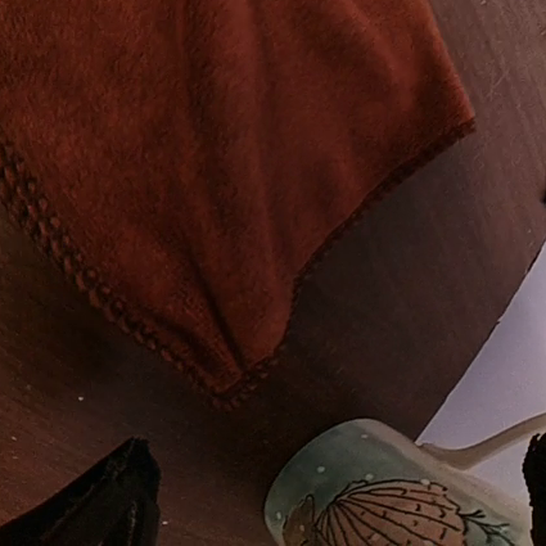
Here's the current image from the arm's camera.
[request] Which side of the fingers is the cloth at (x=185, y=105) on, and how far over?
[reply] Left 38 mm.
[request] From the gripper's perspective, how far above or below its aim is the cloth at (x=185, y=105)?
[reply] Up 76 mm.
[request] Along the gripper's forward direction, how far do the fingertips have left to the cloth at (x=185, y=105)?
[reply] About 39 mm.
